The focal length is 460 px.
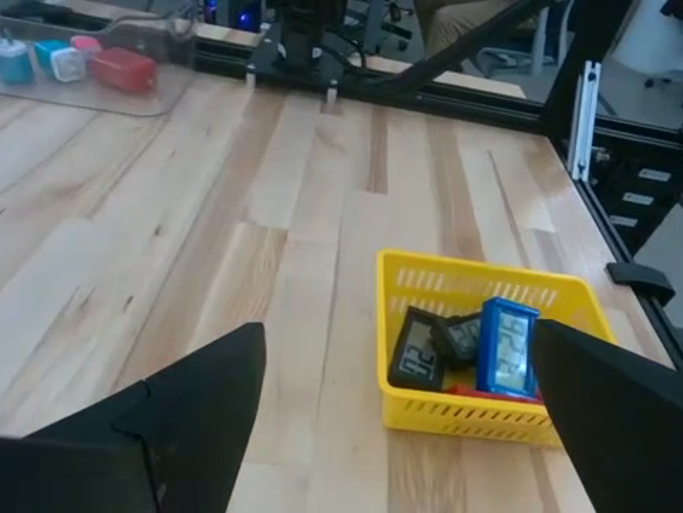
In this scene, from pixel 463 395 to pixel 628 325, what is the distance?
8.21 inches

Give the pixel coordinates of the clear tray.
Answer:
(61, 64)

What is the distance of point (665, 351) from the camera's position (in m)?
0.362

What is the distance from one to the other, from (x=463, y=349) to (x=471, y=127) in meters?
0.426

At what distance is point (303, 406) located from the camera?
28.6 centimetres

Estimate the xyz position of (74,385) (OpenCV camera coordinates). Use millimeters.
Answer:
(-157, 76, 276)

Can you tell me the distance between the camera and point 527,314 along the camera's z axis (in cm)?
29.6

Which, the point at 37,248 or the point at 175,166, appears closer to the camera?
the point at 37,248

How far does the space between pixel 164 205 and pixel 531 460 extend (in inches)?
13.64

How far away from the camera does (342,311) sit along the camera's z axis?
0.348 metres

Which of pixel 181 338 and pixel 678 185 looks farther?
pixel 678 185

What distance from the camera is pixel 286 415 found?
0.922 ft

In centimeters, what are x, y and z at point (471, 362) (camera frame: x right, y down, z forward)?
(8.5, 6.9, 29.6)

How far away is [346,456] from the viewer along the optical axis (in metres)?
0.266

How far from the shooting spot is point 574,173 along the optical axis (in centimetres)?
56.6

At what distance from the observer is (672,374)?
0.074 meters

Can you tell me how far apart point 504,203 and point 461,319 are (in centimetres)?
23.3

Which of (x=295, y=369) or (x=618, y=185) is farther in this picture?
(x=618, y=185)
